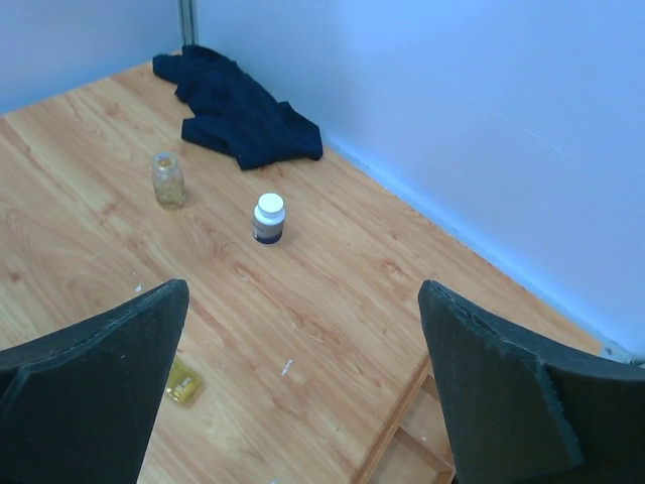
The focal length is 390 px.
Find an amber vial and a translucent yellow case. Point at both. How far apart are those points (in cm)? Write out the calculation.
Amber vial: at (166, 170), depth: about 62.4 cm
Translucent yellow case: at (184, 380), depth: about 50.4 cm
Offset across the image: about 30.0 cm
Depth offset = 62.4 - 50.4 = 12.0 cm
Total distance = sqrt(offset across the image^2 + depth offset^2) = sqrt(30.0^2 + 12.0^2) = 32.3 cm
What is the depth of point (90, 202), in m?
0.66
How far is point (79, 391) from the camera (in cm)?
8.4
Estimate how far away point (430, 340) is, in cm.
13.6
